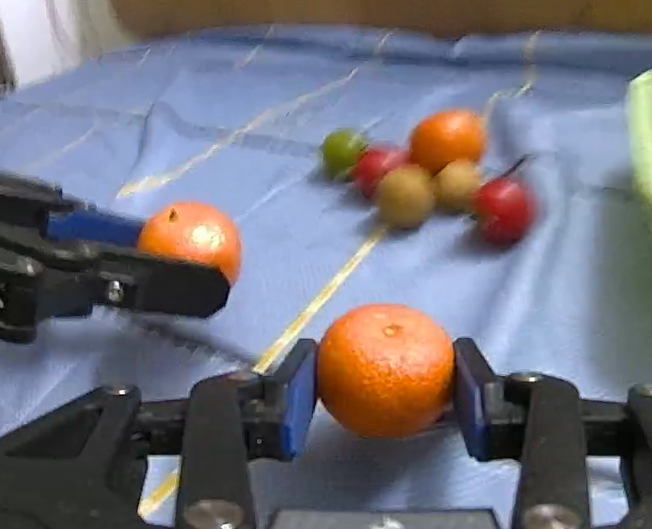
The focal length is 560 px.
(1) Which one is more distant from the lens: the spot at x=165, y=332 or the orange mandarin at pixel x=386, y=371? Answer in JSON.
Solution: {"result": "spot at x=165, y=332"}
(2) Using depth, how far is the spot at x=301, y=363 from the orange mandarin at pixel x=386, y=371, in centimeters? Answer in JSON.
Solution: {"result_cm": 1.8}
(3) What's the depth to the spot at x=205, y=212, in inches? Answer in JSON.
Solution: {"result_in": 7.3}
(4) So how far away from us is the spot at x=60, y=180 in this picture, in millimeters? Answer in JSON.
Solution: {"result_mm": 395}
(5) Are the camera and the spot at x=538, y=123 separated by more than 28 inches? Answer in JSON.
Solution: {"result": false}
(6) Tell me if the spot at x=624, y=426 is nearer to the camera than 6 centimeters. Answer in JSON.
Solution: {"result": false}
